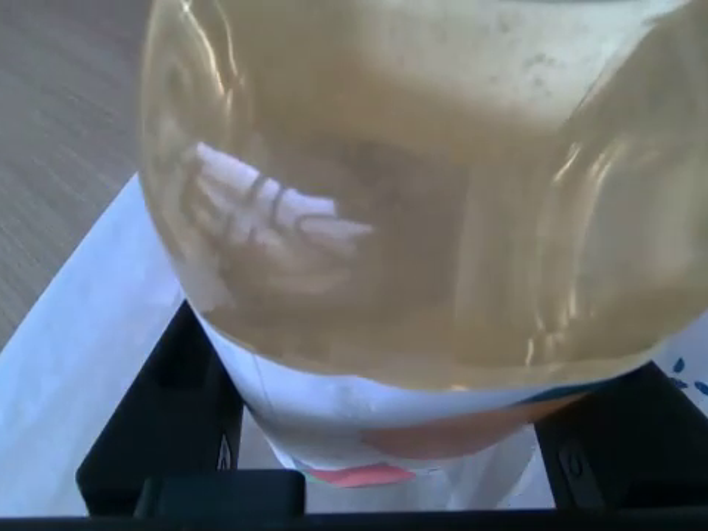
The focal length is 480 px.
From where this photo was taken, how far away is the point at (6, 475)? Answer in cm. Answer: 19.2
Roughly how far is the point at (6, 475) from the point at (28, 273) in the actual scene? Answer in cm. Answer: 9.9
between the point at (28, 273) and the point at (24, 36) which is further from camera Answer: point at (24, 36)
I'd like the distance from the camera to the point at (96, 295). Answer in cm. Answer: 23.0
Tell me how far into the scene the point at (87, 339) sits, measured from the camera. Answer in cm. Answer: 21.9
